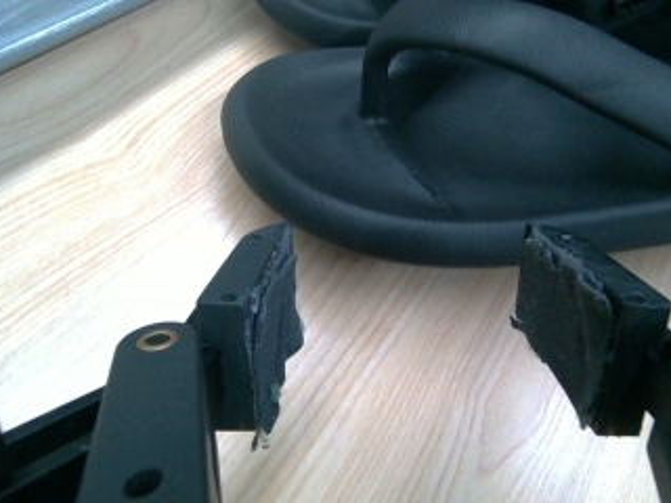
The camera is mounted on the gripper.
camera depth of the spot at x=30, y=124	6.9 in
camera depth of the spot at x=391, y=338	6.6 in
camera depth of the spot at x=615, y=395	2.9 in
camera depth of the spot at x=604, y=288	2.9 in
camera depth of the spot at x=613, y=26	7.4 in
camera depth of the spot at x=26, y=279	6.0 in
